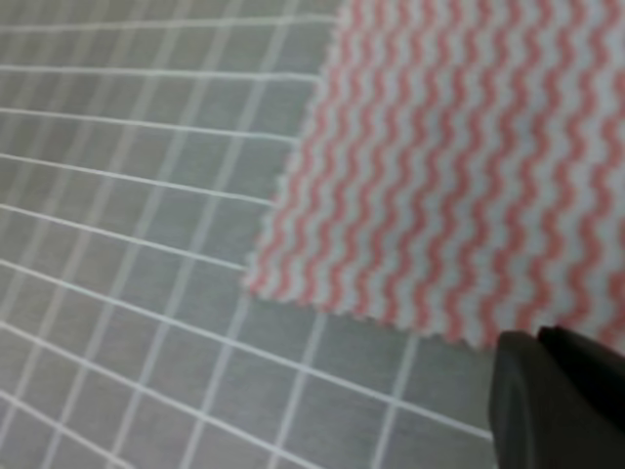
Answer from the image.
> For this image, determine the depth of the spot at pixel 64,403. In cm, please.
I'd estimate 35.6 centimeters.
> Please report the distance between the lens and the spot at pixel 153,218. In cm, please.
Maybe 37.0 centimeters.
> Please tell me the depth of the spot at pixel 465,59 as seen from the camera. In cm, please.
The depth is 29.7 centimeters.
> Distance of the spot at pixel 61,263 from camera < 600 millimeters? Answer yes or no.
yes
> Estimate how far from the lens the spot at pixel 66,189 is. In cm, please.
Estimated at 42.3 centimeters.
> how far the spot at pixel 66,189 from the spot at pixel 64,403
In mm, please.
Close to 152 millimeters.
